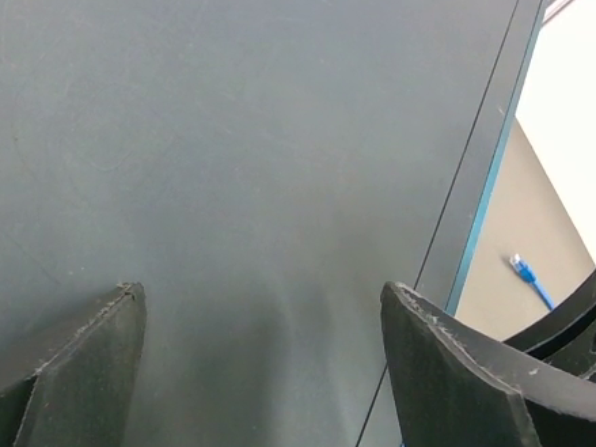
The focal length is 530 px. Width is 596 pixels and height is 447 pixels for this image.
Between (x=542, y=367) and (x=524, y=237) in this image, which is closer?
(x=542, y=367)

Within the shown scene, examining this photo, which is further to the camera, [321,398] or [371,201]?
[371,201]

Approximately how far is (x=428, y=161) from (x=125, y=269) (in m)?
0.139

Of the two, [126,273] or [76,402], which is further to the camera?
[126,273]

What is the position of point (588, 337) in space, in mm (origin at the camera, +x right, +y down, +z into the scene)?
(90, 35, 171)

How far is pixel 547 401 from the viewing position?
71mm

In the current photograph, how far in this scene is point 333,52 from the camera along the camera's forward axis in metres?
0.226

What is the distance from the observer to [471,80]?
0.881ft

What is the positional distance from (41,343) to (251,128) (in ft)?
0.372

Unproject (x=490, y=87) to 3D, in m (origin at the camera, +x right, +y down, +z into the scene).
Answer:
(0.097, -0.068, 0.275)

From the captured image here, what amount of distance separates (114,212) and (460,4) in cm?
22.6

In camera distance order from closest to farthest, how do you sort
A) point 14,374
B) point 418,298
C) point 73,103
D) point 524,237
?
1. point 14,374
2. point 418,298
3. point 73,103
4. point 524,237

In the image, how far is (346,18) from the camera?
0.238 meters

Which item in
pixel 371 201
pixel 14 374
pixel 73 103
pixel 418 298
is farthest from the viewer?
pixel 371 201

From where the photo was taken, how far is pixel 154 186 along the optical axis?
0.532ft

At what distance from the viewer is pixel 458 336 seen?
10.5 cm

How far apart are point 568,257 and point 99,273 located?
0.767 metres

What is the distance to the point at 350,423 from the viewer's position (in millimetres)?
168

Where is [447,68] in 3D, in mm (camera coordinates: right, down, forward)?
(72, -75, 262)

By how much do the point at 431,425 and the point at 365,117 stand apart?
0.466 ft

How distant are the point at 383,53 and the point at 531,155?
677 mm

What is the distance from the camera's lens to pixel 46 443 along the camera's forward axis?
8.3 centimetres

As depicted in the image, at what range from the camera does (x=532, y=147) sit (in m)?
0.852
